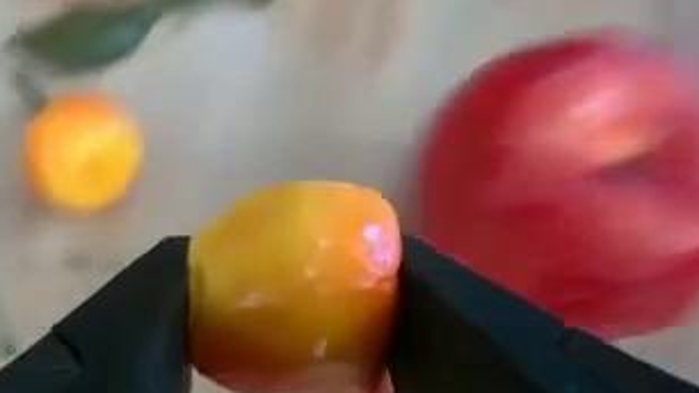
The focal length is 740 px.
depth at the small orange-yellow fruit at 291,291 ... 0.087 m
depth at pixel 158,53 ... 0.224 m
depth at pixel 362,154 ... 0.233 m
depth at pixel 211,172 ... 0.215 m
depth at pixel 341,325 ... 0.090 m
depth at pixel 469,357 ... 0.079 m
